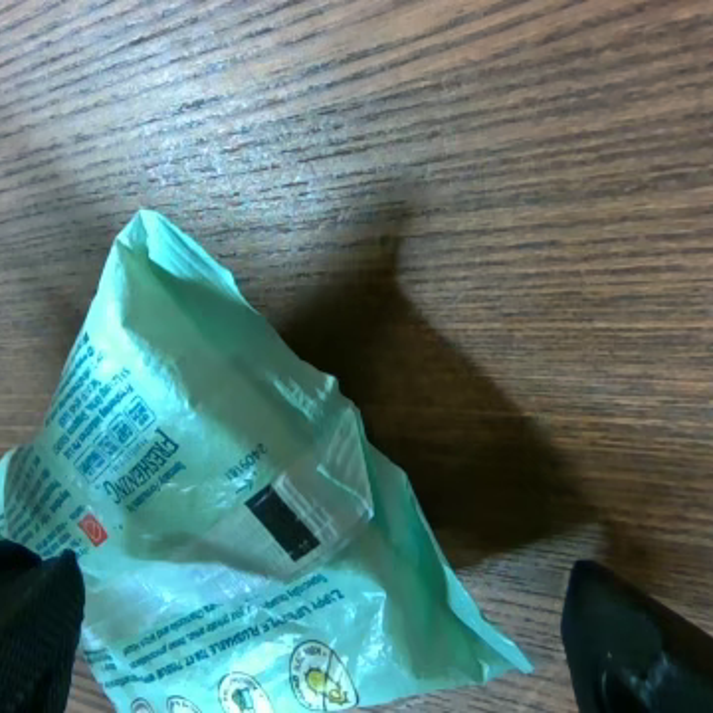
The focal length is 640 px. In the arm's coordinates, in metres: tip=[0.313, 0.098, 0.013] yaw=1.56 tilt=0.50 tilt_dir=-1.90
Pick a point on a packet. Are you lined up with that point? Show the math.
Packet: at (278, 601)
Spot straight below the gripper: (321, 590)
Error right in the picture ≈ -0.006 m
Error up in the picture ≈ -0.001 m
Picture right, in the arm's axes = (cos(yaw), sin(yaw)) = (cos(1.56), sin(1.56)) = (0.011, 1.000)
Picture up, in the arm's axes = (-sin(yaw), cos(yaw)) = (-1.000, 0.011)
Move = error right × picture right + error up × picture up = -0.006 × (0.011, 1.000) + (-0.001) × (-1.000, 0.011) = (0.001, -0.006) m
Target = tip + move = (0.313, 0.098) + (0.001, -0.006) = (0.314, 0.092) m
Length of the move = √(0.001² + (-0.006)²) = 0.006 m
Lined up (within 0.02 m)? 0.006 < 0.02, so yes
